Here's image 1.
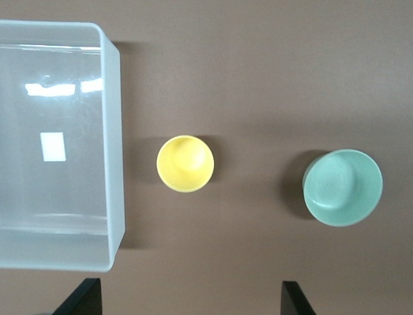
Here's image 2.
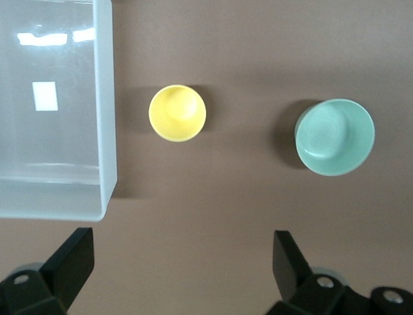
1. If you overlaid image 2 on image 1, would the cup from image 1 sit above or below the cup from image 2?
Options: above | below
below
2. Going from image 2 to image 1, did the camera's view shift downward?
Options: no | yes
no
